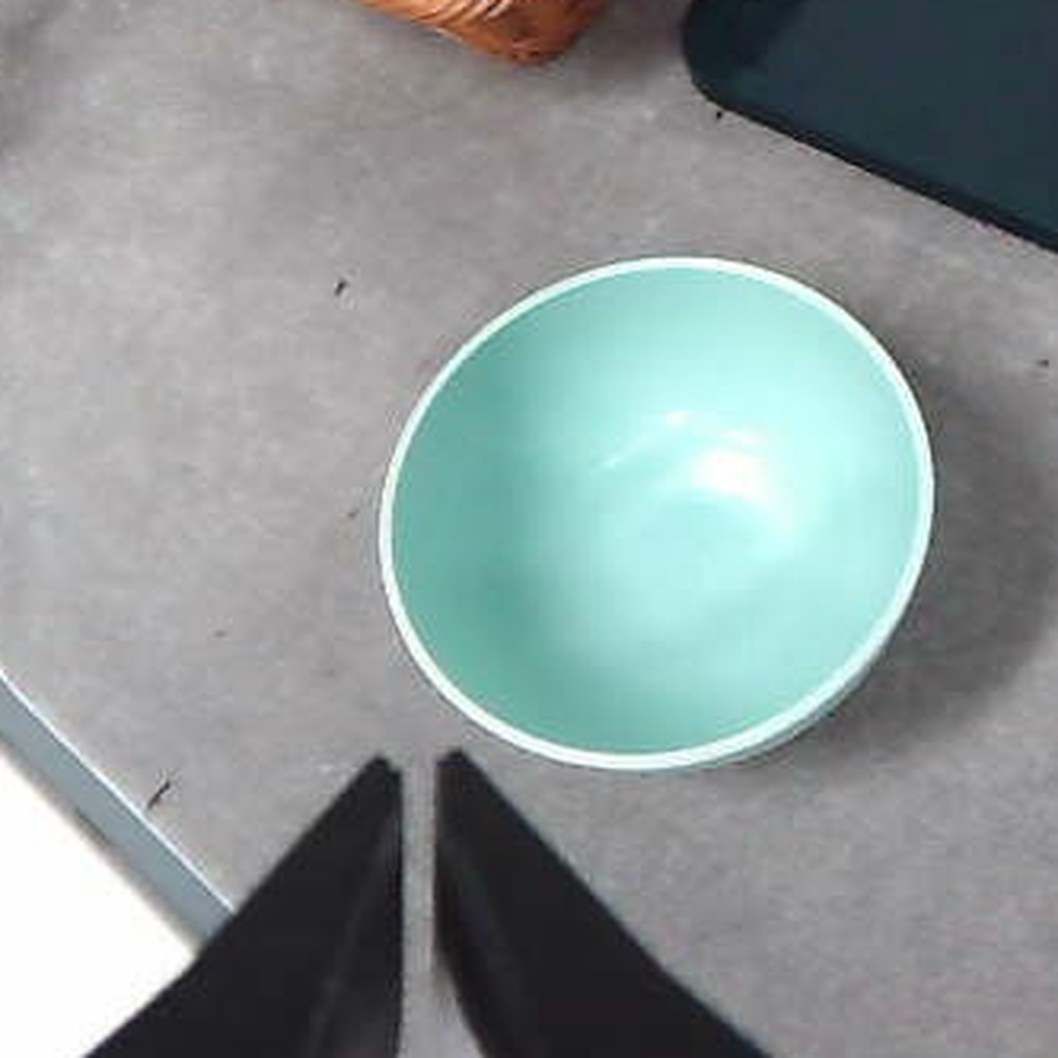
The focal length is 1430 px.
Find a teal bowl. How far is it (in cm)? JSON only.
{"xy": [658, 511], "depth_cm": 36.6}
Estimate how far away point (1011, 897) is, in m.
0.301
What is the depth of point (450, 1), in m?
0.385
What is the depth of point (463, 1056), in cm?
10.5
